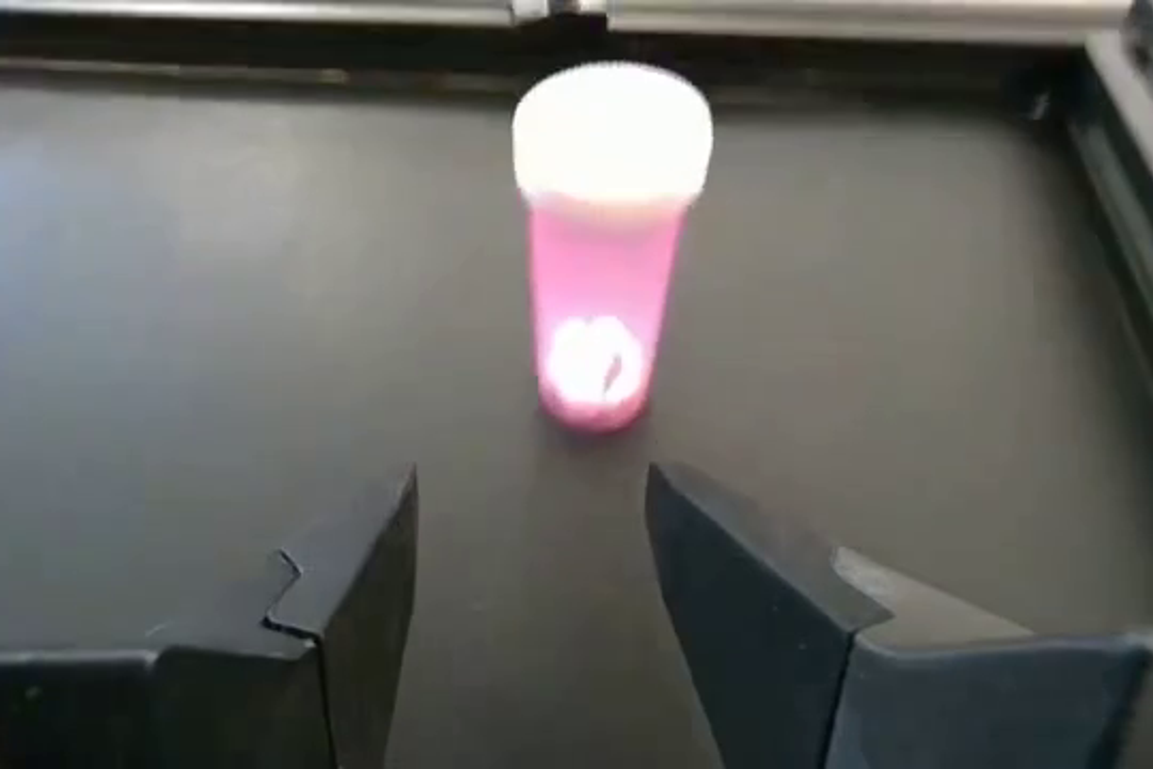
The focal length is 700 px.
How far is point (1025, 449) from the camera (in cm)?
12.4
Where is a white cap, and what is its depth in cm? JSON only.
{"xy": [611, 137], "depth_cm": 9.3}
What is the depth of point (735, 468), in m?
0.127
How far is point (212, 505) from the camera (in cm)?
13.3
